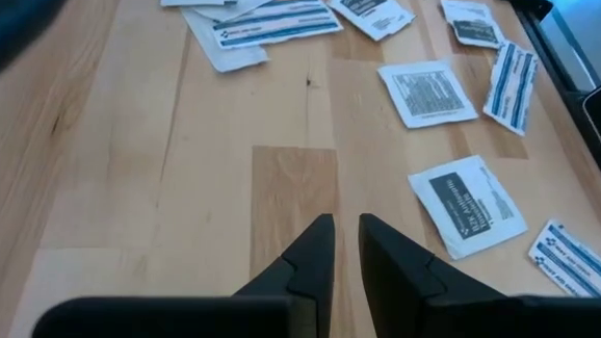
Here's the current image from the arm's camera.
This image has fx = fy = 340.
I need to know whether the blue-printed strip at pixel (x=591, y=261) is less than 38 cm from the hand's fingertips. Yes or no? Yes.
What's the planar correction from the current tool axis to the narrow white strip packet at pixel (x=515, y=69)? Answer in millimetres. Right: 141 mm, up: 43 mm.
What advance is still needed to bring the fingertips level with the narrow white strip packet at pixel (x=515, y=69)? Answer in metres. 0.172 m.
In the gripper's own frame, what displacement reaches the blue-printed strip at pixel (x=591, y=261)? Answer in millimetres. Right: 144 mm, down: 56 mm, forward: 64 mm.
